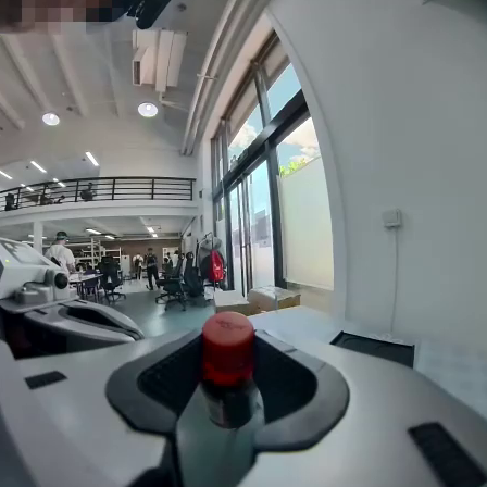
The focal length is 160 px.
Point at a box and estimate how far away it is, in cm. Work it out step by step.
Pixel: (227, 301)
Opposite edges: (214, 299), (250, 304)
Apparent size = √((250 - 214)² + (304 - 299)²) = 36 px
True size ≈ 32.6 cm
Depth = focal length × true size / apparent size = 160 × 32.6 / 36 = 144.9 cm
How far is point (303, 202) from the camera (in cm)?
160.5
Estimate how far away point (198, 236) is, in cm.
488.9
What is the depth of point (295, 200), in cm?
172.0
